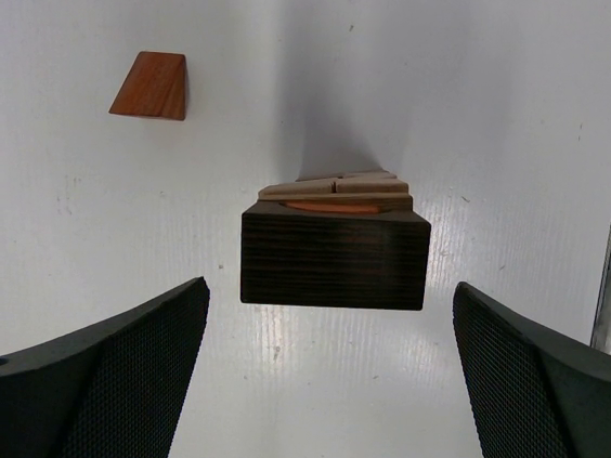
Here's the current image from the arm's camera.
Input: Pulled directly away from the camera, would the dark brown block seen at 153,92 lead the way ahead of the dark brown wooden cuboid?
Output: Yes
Input: To slide the dark brown block seen at 153,92 away from the centre of the photo, which side of it should I push, right or left?
Output: Right
Input: With +z pointing forward from the camera, does the dark brown block seen at 153,92 have the lesser z coordinate compared with the dark brown wooden cuboid?
Output: No
Input: To spot the dark brown block seen at 153,92 near the beginning of an edge-to-edge sweep of the photo, should the sweep begin at the right or left edge?
Output: Left
